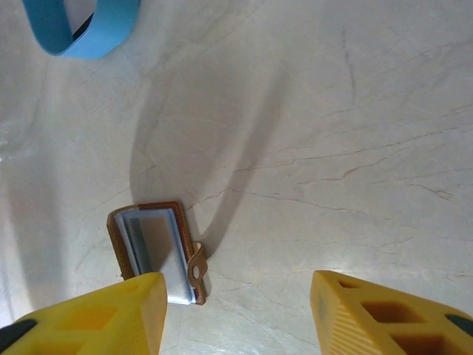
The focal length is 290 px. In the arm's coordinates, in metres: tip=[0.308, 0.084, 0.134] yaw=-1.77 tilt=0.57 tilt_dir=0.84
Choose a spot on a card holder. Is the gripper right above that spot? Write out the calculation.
Card holder: pixel (150, 237)
Going straight down, the gripper lands at: (323, 200)
Gap right in the picture: about -0.162 m
Gap up in the picture: about -0.055 m
Picture right, in the arm's axes = (cos(yaw), sin(yaw)) = (cos(-1.77), sin(-1.77)) = (-0.198, -0.980)
Picture up, in the arm's axes = (-sin(yaw), cos(yaw)) = (0.980, -0.198)
Move = gap right * picture right + gap up * picture up = -0.162 * (-0.198, -0.980) + (-0.055) * (0.980, -0.198) = (-0.022, 0.170) m
Goal = tip + move = (0.308, 0.084) + (-0.022, 0.170) = (0.286, 0.254) m
Distance to move = sqrt((-0.022)^2 + 0.170^2) = 0.171 m
Lined up (within 0.02 m)? 0.171 >= 0.02, so no
